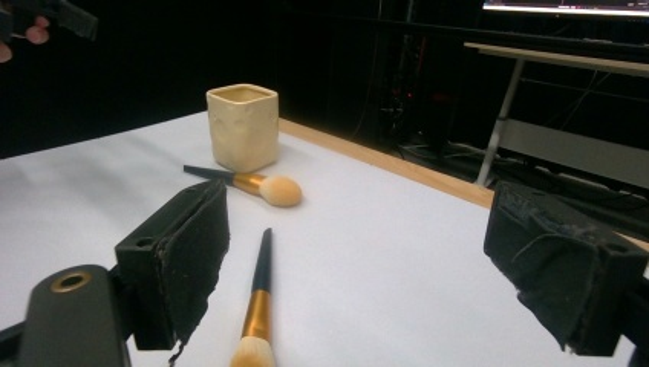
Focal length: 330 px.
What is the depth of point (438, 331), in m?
0.277
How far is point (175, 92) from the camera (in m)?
1.154
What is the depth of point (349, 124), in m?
1.626
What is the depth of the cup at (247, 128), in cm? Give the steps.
Physical size ≈ 9.5 cm
Edge pixels: (210, 128), (277, 128)
Apparent size = 277 − 210 = 67 px
Depth = focal length × physical size ÷ apparent size = 330 × 9.5 ÷ 67 = 46.8 cm
